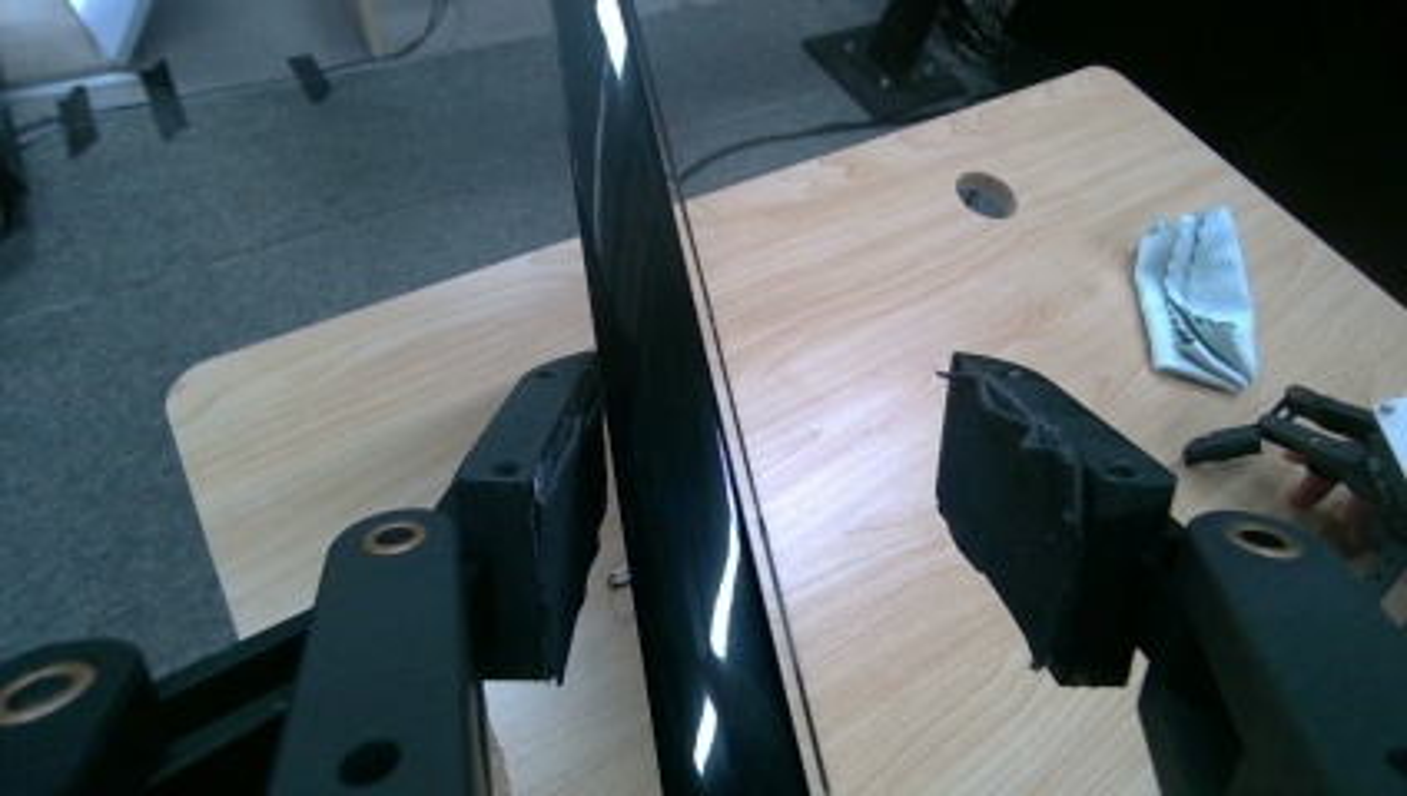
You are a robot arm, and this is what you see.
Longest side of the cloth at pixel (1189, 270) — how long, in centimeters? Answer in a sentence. Measured end to end, the cloth at pixel (1189, 270) is approximately 11.6 centimeters.
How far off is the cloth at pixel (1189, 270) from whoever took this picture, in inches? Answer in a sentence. The cloth at pixel (1189, 270) lies at roughly 19.6 inches from the camera.
